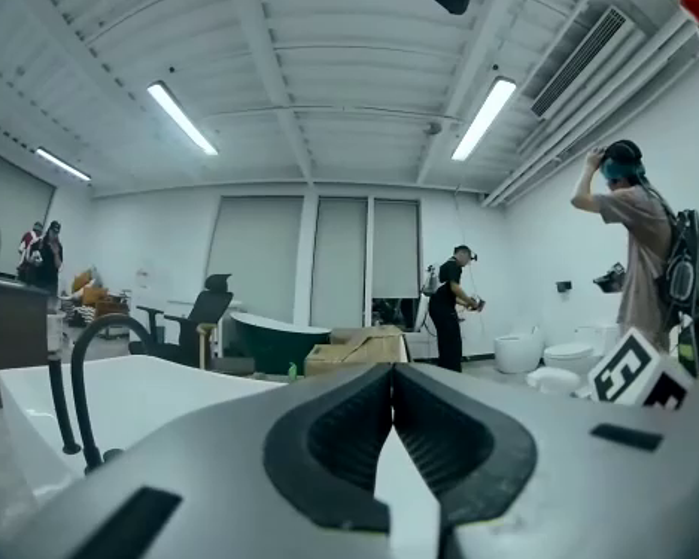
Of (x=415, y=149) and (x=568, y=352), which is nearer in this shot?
(x=568, y=352)

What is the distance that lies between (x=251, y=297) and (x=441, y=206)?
3.283m

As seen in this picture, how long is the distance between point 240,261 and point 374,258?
208.8 centimetres

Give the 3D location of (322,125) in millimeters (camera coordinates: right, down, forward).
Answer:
(-370, -1783, 2289)

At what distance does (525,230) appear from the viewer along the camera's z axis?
263.4 cm

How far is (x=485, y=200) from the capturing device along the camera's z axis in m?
2.982

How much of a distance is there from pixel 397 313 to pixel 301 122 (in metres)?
2.796

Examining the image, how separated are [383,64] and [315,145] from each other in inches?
57.55

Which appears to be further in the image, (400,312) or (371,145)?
(400,312)

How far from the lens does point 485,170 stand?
2693 mm

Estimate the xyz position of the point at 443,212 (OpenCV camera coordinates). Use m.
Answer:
(1.470, -1.048, 3.217)

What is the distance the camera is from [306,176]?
3.111 m

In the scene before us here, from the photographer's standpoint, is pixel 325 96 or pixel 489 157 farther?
pixel 489 157

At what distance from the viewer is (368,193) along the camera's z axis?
3.348 meters

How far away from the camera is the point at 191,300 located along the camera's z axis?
3305 mm

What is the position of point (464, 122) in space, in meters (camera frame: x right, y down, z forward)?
(1.083, -1.517, 1.672)

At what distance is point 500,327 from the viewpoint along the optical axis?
291.8 centimetres

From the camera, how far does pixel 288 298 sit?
10.936 feet

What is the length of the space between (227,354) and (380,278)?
2306 millimetres

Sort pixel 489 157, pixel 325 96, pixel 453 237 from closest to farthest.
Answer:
pixel 325 96, pixel 489 157, pixel 453 237

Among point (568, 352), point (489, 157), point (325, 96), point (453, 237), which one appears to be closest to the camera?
point (568, 352)

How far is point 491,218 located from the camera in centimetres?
312.7

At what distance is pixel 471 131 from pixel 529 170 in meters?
1.111
